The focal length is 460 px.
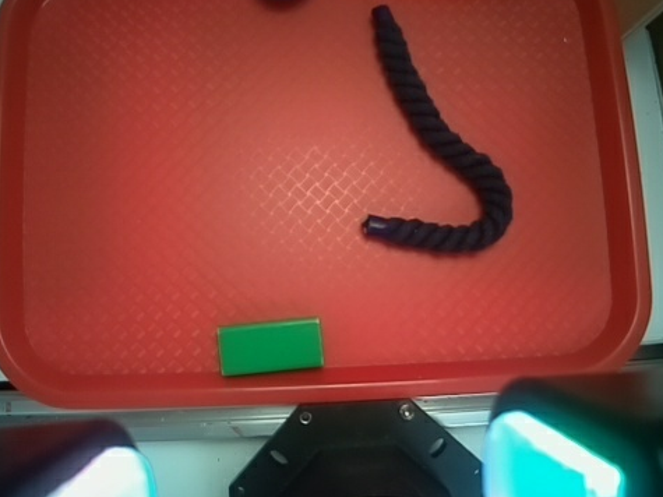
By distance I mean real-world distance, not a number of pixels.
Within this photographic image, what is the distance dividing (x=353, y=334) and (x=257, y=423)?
0.265ft

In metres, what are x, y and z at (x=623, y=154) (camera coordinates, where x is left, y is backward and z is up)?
(-0.189, -0.296, 0.062)

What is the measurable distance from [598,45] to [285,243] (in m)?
0.25

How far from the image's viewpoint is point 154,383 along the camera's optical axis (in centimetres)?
26.8

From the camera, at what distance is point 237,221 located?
0.29 m

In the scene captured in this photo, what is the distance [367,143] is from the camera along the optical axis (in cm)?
30.0

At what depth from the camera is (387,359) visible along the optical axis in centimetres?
28.2

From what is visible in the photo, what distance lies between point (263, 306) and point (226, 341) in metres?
0.03

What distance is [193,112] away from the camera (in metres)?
0.30

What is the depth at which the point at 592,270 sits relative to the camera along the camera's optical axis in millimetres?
295

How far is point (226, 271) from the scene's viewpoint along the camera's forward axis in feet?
0.94

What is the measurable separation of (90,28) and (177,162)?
11.4 cm

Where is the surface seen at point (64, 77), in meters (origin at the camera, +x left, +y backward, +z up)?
(0.176, -0.300, 0.114)

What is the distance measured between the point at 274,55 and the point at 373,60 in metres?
0.07

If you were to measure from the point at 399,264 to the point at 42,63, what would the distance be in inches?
10.71

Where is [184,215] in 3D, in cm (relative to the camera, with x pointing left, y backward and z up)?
(9.2, -28.9, 2.1)

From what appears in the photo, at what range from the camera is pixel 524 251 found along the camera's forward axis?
0.29 meters

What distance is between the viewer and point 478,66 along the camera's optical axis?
31.0 cm
